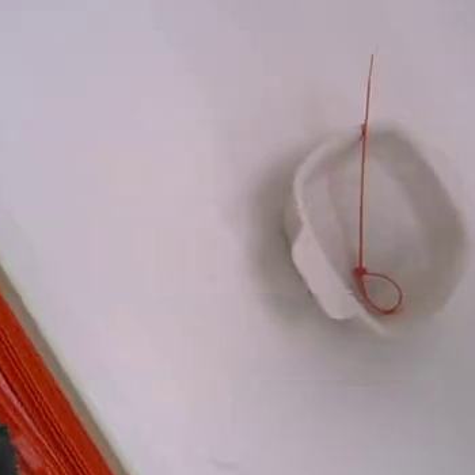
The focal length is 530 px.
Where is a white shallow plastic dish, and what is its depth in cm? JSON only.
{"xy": [415, 230], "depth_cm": 47.4}
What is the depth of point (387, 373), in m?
0.40
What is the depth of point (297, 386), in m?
0.34
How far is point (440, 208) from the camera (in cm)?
47.0
